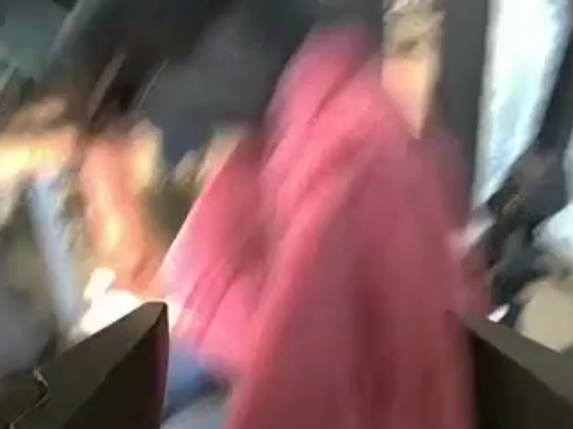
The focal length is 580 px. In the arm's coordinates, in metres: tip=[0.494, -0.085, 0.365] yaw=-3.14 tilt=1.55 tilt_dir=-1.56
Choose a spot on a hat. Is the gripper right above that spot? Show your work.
Hat: at (342, 287)
Spot straight below the gripper: (319, 336)
Offset right in the image: about 0.004 m
Offset up in the image: about -0.010 m, after correcting for the viewing angle (in raw pixels, the point is above the landing spot)
Image right, in the arm's axes = (cos(yaw), sin(yaw)) = (cos(-3.14), sin(-3.14)) = (-1.000, -0.002)
Image up, in the arm's axes = (-sin(yaw), cos(yaw)) = (0.002, -1.000)
Move = offset right * image right + offset up * image up = 0.004 * (-1.000, -0.002) + (-0.010) * (0.002, -1.000) = (-0.004, 0.010) m
New position = tip + move = (0.494, -0.085) + (-0.004, 0.010) = (0.490, -0.075) m
Length of the move = sqrt((-0.004)^2 + 0.010^2) = 0.011 m
Lined up (within 0.02 m)? 0.011 < 0.02, so yes
